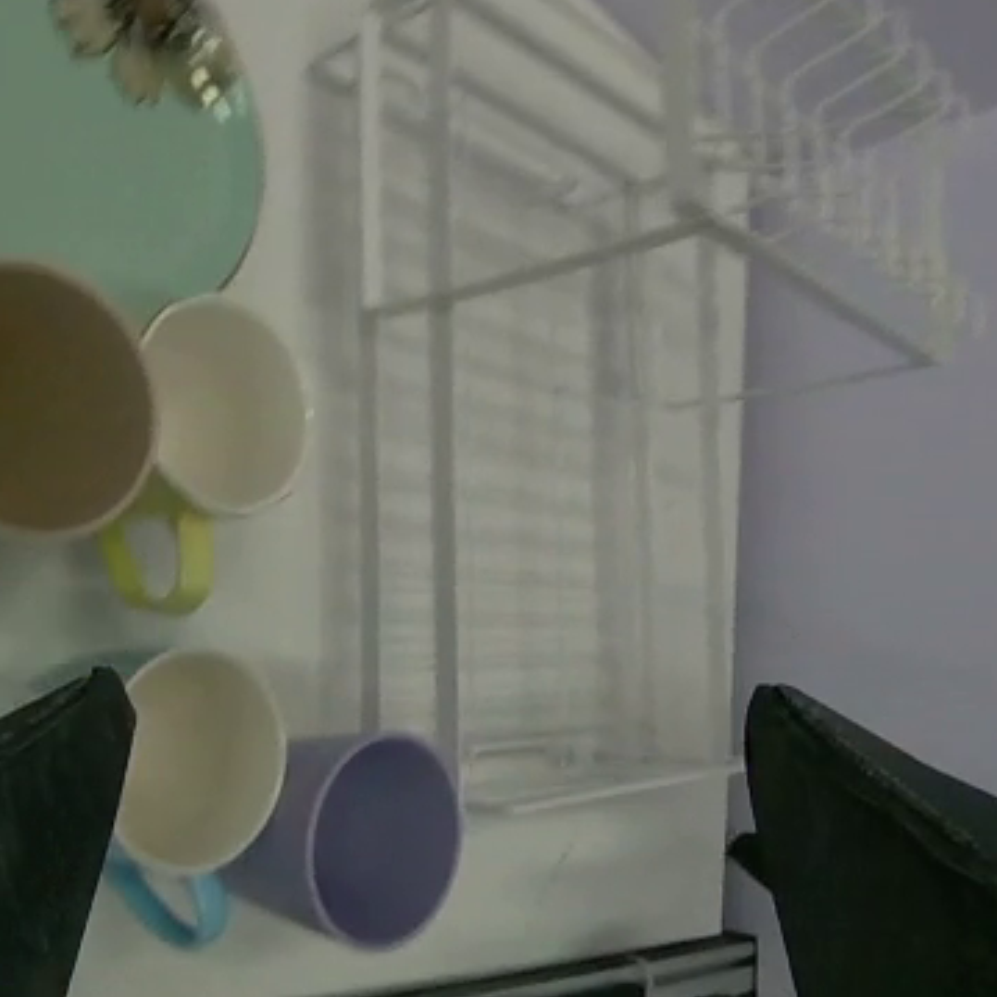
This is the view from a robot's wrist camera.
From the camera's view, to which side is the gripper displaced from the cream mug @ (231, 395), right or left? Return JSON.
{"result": "right"}
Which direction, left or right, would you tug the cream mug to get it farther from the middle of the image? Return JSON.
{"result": "left"}
